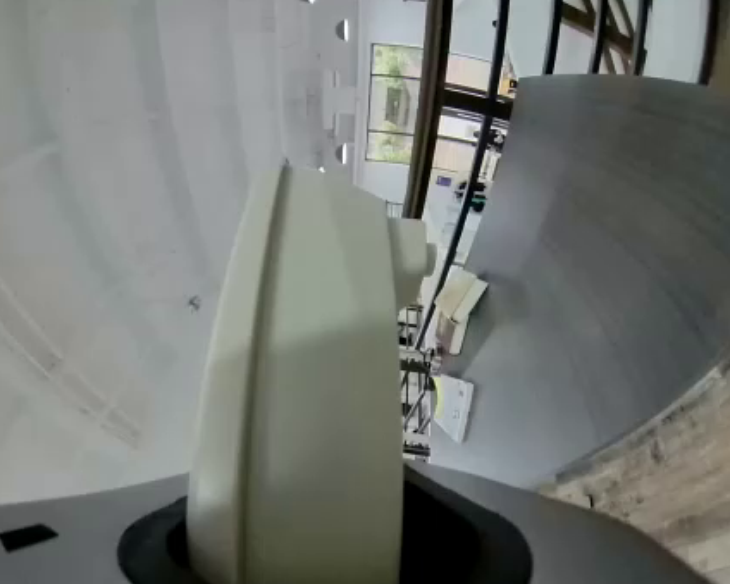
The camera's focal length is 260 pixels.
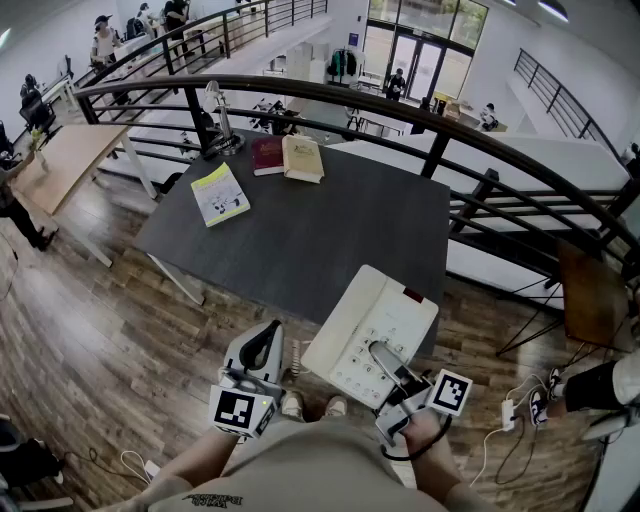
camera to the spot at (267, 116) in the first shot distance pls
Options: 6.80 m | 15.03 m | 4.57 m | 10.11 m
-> 4.57 m
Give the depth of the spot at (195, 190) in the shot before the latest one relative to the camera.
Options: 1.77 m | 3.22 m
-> 3.22 m
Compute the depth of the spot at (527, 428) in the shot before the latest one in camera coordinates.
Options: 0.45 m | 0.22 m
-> 0.45 m
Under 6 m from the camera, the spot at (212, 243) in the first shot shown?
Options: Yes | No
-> Yes
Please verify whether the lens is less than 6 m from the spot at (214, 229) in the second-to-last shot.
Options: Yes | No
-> Yes
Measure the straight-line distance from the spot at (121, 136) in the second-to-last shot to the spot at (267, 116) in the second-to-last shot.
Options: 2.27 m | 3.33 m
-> 3.33 m
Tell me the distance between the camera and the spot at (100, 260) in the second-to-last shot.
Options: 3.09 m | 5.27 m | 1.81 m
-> 1.81 m
